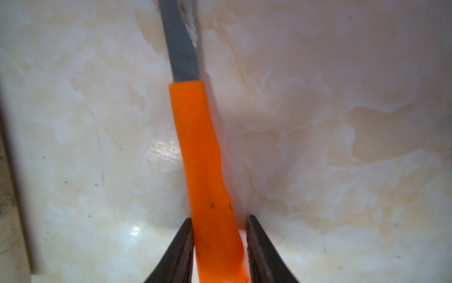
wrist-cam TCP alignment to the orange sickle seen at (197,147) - left 12 millimetres and up 50 millimetres
